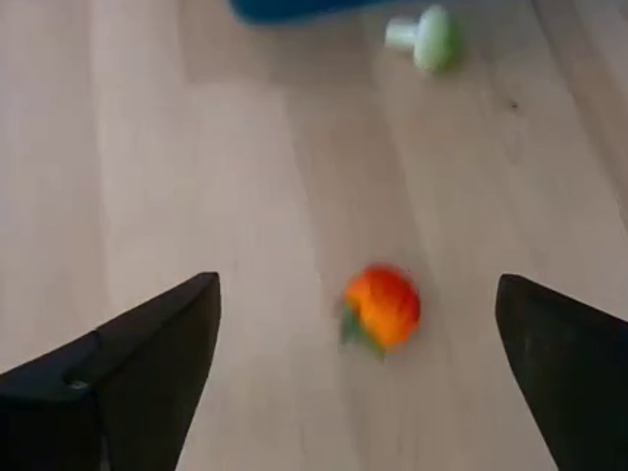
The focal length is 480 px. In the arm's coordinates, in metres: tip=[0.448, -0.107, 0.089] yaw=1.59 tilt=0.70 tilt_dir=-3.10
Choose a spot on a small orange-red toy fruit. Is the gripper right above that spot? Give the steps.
Small orange-red toy fruit: pixel (382, 305)
Going straight down, the gripper lands at: (348, 337)
Error right in the image ≈ 0.011 m
Error up in the image ≈ 0.009 m
Image right, in the arm's axes = (cos(yaw), sin(yaw)) = (cos(1.59), sin(1.59)) = (-0.019, 1.000)
Image up, in the arm's axes = (-sin(yaw), cos(yaw)) = (-1.000, -0.019)
Move = error right × image right + error up × image up = 0.011 × (-0.019, 1.000) + 0.009 × (-1.000, -0.019) = (-0.009, 0.011) m
New position = tip + move = (0.448, -0.107) + (-0.009, 0.011) = (0.439, -0.096) m
Distance to move = √((-0.009)² + 0.011²) = 0.014 m
Lined up (within 0.02 m)? 0.014 < 0.02, so yes
